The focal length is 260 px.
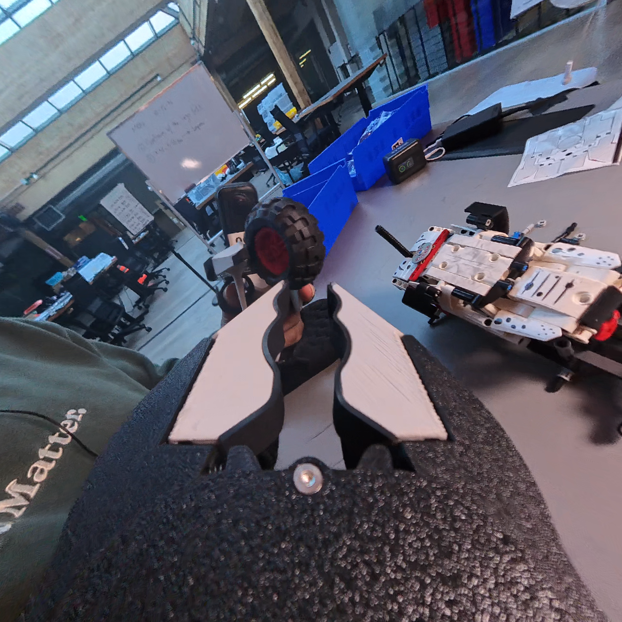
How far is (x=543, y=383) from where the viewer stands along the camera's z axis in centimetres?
20.2

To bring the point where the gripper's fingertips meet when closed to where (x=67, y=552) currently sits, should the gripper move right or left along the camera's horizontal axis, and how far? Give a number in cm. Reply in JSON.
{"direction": "left", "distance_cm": 4.2}

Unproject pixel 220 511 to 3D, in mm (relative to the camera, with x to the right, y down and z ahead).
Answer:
(-16, 36, 47)

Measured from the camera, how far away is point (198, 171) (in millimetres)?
2223

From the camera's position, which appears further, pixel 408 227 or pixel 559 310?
pixel 408 227

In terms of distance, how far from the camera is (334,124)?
3.519 metres

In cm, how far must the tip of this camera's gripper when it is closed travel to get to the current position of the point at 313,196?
60.9

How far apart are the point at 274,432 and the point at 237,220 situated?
262 mm

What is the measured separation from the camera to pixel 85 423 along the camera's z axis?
0.212m

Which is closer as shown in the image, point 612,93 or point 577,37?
point 612,93

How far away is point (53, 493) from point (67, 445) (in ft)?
0.114

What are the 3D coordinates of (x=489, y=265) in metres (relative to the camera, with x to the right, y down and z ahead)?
(0.129, -0.033, 0.189)

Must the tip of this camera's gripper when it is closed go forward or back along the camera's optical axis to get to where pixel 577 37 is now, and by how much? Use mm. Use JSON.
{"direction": "forward", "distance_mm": 2125}

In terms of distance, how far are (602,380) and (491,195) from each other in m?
0.302

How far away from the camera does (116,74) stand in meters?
4.912

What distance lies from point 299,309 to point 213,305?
2708mm

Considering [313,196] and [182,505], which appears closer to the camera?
[182,505]

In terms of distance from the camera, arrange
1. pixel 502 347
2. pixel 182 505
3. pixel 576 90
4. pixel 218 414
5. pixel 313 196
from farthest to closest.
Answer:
pixel 313 196 > pixel 576 90 > pixel 502 347 > pixel 218 414 > pixel 182 505

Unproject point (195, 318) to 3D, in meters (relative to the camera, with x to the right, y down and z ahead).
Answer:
(-1.226, 0.084, 2.778)

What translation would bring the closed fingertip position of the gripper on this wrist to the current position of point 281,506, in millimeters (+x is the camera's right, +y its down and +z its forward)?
(-5, 50, -105)

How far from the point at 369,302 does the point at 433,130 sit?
2.020 feet

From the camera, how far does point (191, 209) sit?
9.344 ft

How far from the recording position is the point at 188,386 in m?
0.076

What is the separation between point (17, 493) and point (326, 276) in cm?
42.9

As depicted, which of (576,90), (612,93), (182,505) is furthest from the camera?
(576,90)

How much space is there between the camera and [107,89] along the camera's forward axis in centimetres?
494.6

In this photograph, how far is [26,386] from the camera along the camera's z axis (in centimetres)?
21.4
